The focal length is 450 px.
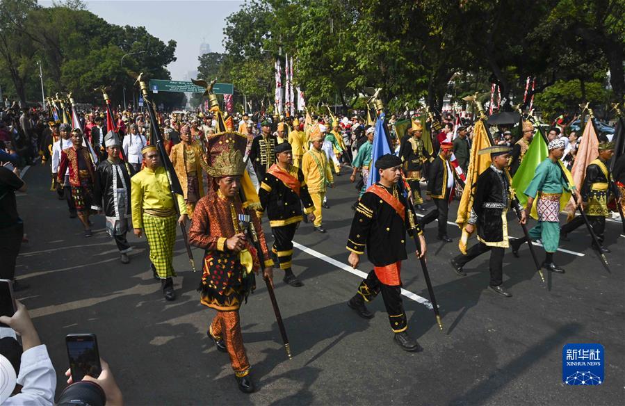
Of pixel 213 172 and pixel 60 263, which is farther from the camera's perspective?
pixel 60 263

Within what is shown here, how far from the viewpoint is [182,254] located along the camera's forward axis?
7867mm

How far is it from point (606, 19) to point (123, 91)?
219ft

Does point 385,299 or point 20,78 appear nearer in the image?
point 385,299

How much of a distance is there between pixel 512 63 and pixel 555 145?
2153 centimetres

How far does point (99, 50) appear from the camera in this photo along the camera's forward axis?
70125 mm

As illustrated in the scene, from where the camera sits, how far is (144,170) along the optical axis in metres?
5.96

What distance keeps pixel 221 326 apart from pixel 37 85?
8681 centimetres

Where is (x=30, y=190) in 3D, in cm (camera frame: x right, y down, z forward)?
(-844, -38, 1360)

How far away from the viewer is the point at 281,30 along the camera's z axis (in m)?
33.3

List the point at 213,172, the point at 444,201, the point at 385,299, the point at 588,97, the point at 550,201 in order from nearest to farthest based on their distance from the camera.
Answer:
the point at 213,172
the point at 385,299
the point at 550,201
the point at 444,201
the point at 588,97

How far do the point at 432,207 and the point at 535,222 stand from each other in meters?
2.39

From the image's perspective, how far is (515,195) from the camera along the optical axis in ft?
23.7

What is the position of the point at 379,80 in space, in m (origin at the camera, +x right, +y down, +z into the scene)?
(3.35, -6.06, 22.59)

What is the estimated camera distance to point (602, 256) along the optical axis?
7.20 metres

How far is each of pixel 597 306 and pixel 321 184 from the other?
518 cm

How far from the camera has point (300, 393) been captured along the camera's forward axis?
3.92 meters

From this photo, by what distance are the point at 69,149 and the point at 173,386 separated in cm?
667

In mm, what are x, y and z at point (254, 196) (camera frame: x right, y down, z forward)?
(-633, -72, 4988)

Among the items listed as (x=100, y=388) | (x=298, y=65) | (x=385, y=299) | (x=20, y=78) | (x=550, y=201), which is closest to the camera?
(x=100, y=388)

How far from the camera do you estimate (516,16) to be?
62.4ft

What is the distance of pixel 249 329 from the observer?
16.8ft

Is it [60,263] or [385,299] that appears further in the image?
[60,263]
